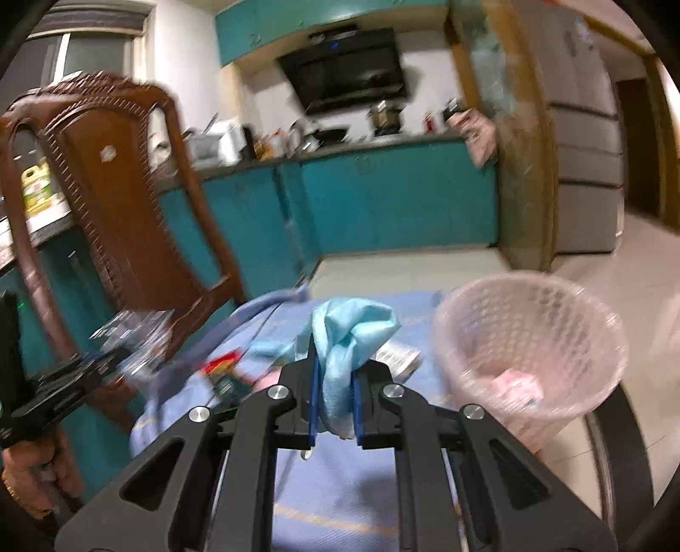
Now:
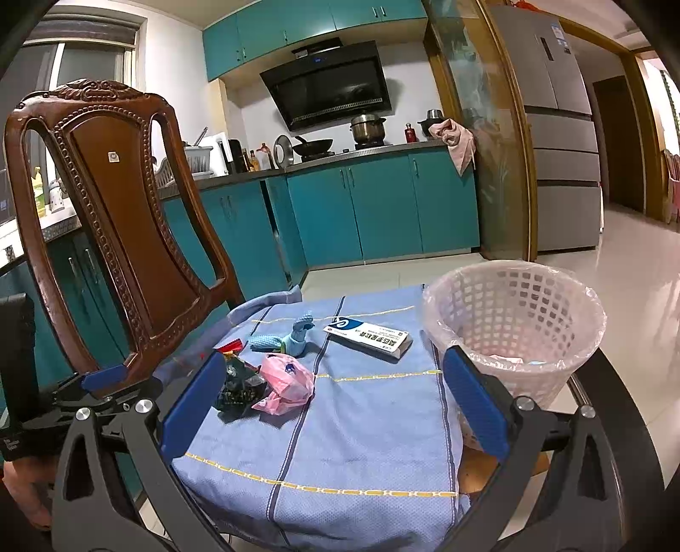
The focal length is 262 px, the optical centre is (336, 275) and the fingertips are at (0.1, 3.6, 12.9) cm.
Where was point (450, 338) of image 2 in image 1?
[461, 369]
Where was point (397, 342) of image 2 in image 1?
[406, 360]
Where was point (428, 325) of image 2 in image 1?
[440, 347]
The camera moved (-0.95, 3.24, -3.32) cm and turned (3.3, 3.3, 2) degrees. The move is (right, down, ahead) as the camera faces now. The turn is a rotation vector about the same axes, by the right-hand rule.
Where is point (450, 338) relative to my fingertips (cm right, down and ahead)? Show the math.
Same point in image 1: (461, 369)
Lens distortion: too large to triangulate
Depth by eye ≈ 26.5 cm
Right of the camera ≈ 12.6 cm
Down from the camera ≈ 7.0 cm
Offset = (right, down, depth) − fingertips = (12.6, 7.0, 26.5) − (0.1, 3.6, 12.9) = (12.5, 3.4, 13.6) cm
Between the fingers? no
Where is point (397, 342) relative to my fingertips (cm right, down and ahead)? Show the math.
Same point in image 1: (406, 360)
Lens distortion: too large to triangulate
Depth by eye ≈ 33.1 cm
Right of the camera ≈ 8.0 cm
Down from the camera ≈ 8.8 cm
Offset = (right, down, depth) − fingertips = (8.0, 8.8, 33.1) − (0.1, 3.6, 12.9) = (7.9, 5.2, 20.2) cm
Between the fingers? no
